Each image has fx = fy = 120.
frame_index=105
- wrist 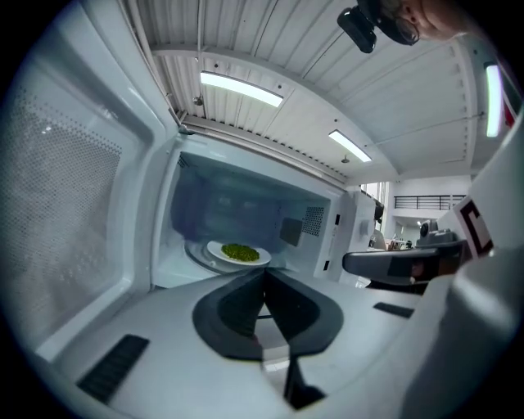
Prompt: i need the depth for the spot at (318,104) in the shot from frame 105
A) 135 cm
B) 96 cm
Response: A)

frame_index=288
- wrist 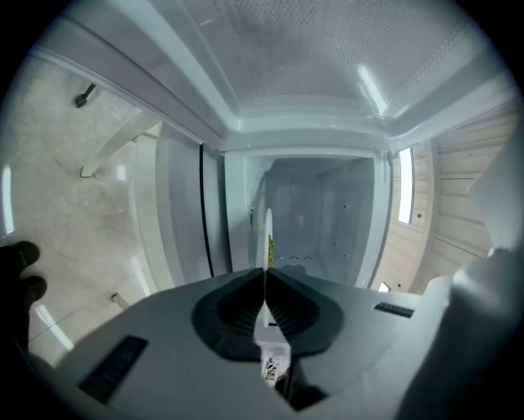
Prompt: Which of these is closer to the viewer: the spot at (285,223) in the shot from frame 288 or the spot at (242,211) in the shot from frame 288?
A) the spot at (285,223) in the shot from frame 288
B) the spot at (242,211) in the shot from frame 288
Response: B)

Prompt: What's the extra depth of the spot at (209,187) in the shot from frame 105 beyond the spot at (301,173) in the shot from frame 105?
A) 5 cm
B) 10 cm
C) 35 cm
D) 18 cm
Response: D)

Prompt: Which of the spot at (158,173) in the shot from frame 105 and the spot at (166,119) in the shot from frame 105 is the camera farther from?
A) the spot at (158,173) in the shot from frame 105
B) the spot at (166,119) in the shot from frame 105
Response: A)

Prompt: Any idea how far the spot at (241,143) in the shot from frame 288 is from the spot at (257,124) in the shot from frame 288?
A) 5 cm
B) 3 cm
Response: B)

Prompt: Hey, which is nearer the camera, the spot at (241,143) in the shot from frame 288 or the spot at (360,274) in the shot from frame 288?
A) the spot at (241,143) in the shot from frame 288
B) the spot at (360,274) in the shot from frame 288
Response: A)

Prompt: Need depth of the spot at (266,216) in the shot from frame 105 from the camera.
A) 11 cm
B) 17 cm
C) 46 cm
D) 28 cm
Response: C)

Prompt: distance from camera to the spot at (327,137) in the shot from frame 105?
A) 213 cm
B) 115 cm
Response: A)

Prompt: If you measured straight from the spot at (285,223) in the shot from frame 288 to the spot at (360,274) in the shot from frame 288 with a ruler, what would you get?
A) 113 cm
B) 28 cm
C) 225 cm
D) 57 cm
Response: B)

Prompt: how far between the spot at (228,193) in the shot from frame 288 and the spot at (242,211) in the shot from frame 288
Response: 3 cm

